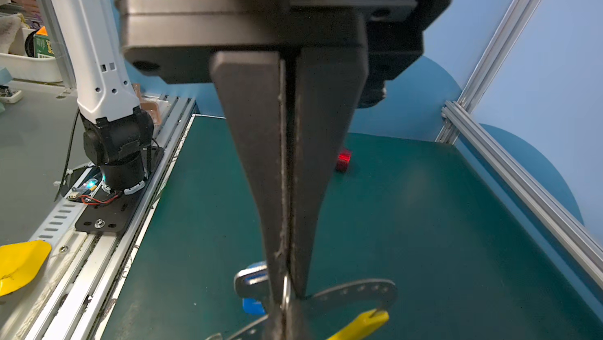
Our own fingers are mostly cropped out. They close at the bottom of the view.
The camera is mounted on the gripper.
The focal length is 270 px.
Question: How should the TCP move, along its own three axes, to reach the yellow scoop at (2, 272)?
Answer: left: 33.6 cm, down: 17.0 cm and forward: 17.5 cm

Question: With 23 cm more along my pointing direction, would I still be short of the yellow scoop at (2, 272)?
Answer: no

